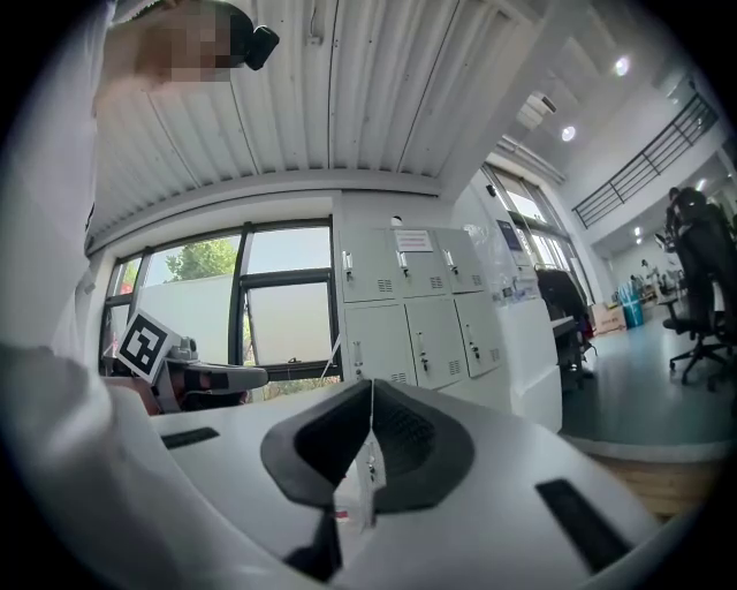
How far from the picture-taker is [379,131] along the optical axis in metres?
1.239

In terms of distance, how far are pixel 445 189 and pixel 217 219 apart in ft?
8.412

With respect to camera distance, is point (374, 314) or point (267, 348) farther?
point (267, 348)

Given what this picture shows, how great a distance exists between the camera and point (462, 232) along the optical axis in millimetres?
1089

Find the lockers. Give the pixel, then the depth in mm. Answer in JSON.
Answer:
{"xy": [419, 304], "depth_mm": 859}

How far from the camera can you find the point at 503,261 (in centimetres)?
118.9

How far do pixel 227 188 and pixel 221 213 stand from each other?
27.8 cm

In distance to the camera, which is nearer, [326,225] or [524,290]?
[524,290]

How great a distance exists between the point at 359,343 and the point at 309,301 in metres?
1.006

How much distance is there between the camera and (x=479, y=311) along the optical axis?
2.976 ft

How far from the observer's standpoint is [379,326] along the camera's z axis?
2.598ft

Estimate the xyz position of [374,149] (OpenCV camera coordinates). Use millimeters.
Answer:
(34, -1418, 1410)

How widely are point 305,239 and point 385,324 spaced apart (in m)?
1.392

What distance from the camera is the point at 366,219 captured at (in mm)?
1559

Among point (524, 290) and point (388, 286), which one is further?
point (524, 290)

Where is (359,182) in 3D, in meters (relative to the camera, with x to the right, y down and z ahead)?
(-0.116, -1.130, 1.582)

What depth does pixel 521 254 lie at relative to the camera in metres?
1.812

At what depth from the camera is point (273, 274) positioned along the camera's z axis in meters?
1.483
